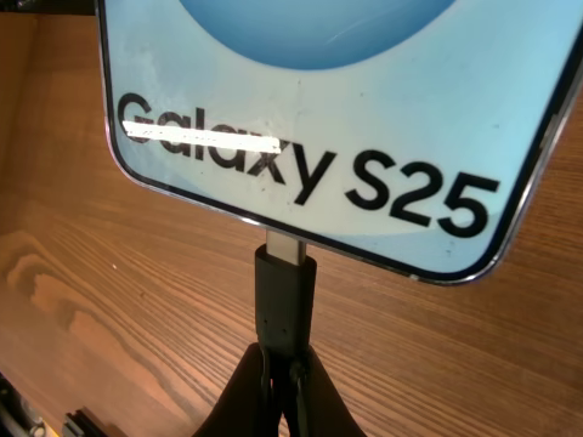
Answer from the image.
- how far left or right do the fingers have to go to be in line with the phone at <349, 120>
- 0.010 metres to the right, more or less.
